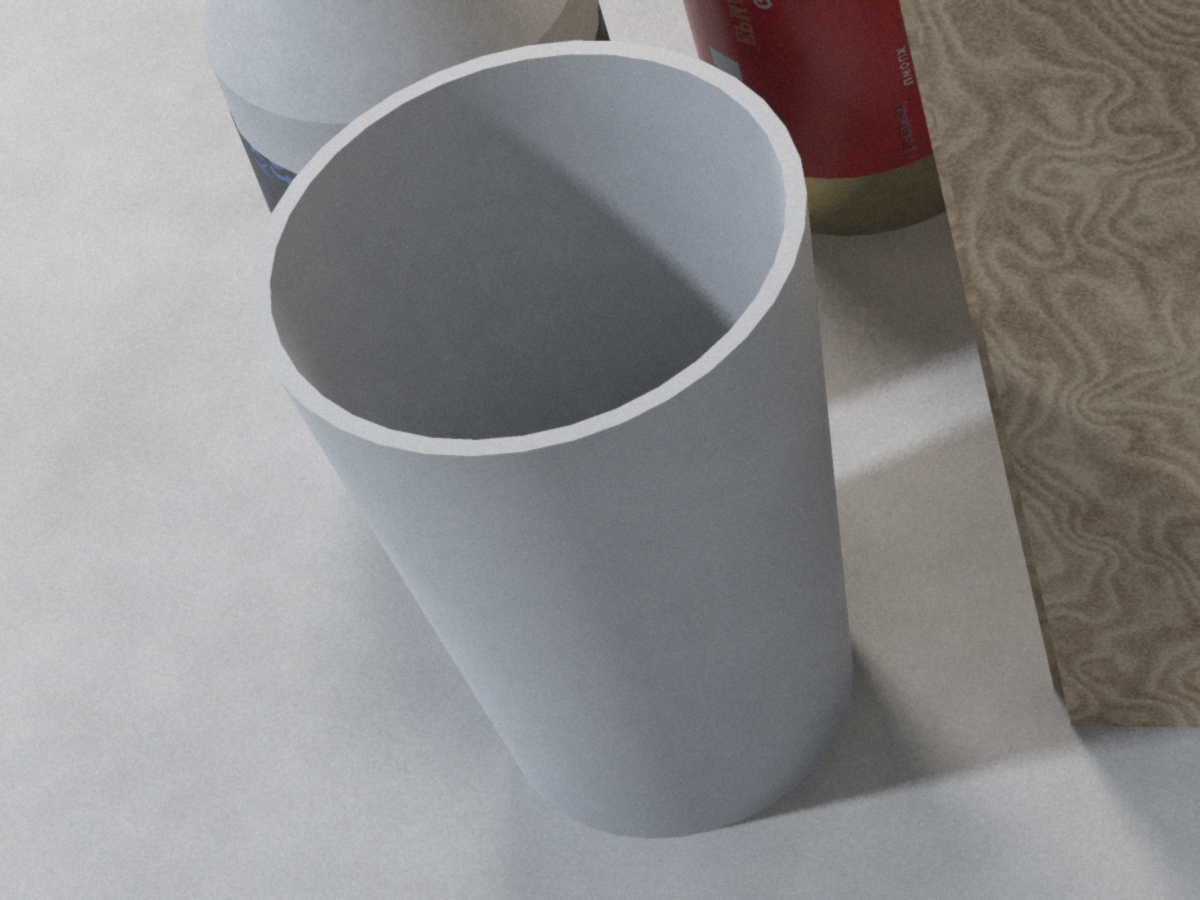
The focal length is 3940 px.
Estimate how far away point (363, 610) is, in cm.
68.7
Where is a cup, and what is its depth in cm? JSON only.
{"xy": [559, 305], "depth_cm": 63.7}
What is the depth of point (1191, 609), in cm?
60.8
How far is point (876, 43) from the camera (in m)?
0.686
